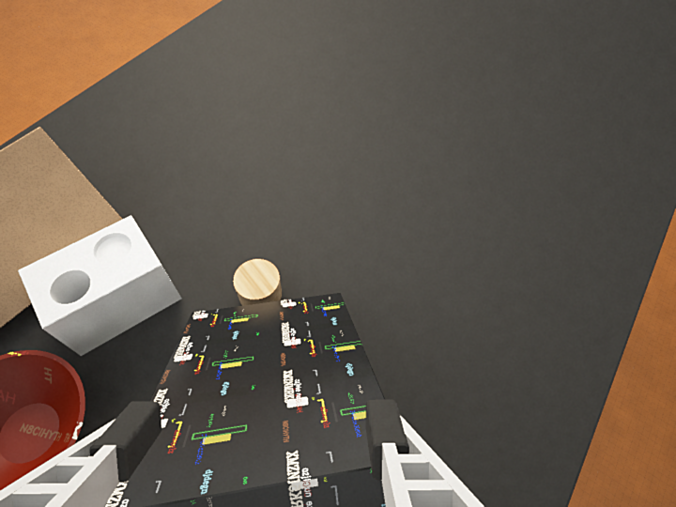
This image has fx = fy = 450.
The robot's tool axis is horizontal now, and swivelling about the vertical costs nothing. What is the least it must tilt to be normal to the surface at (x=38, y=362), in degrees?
38
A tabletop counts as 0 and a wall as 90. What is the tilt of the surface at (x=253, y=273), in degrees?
0
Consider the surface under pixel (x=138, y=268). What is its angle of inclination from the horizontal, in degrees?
0
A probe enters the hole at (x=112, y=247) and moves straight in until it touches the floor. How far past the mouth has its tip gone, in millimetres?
4
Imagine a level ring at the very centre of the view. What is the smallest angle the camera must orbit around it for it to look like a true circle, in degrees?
31
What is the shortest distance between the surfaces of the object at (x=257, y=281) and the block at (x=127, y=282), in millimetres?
41
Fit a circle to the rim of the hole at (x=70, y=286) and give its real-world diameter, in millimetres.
24
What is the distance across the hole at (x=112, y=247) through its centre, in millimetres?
24
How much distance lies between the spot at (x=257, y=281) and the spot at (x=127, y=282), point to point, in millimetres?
81
